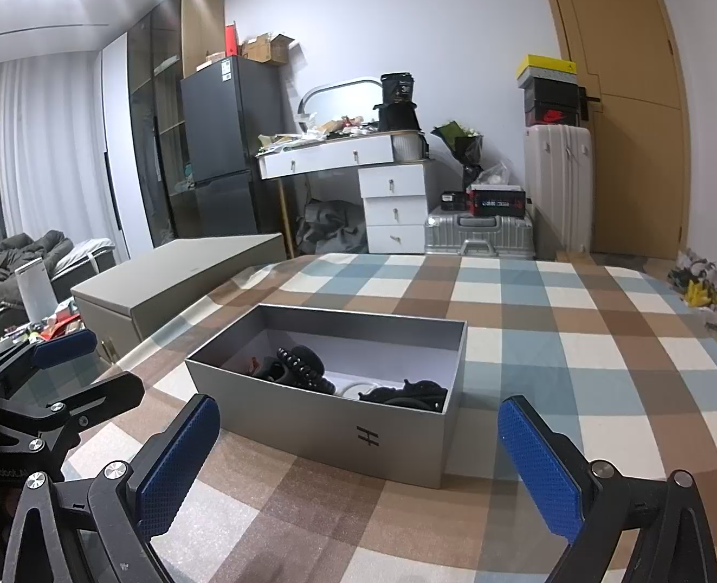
Find the depth of pixel (491, 146). (in cm) Tell me briefly. Answer: Measured from the camera, pixel (491, 146) is 170 cm away.
What's the distance from my viewpoint to pixel (438, 360) (cm)? Tell me briefly. Answer: The camera's distance to pixel (438, 360) comes out to 24 cm.
what depth is pixel (301, 25) at
(in cm) Tell me briefly. Answer: The depth of pixel (301, 25) is 179 cm.
In this picture, how far from the camera is pixel (216, 151) (cm)? Tell me briefly. Answer: The depth of pixel (216, 151) is 184 cm.
Camera distance of pixel (593, 131) (cm)? Tell me briefly. Answer: Looking through the camera, pixel (593, 131) is about 144 cm away.
